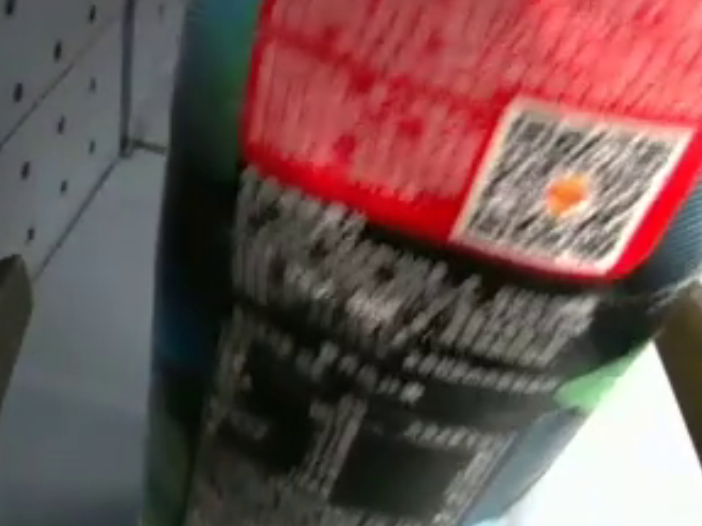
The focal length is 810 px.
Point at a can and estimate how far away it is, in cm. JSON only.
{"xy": [475, 160], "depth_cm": 6.3}
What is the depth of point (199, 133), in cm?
7.7
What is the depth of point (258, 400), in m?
0.094
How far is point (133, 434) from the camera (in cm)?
22.4
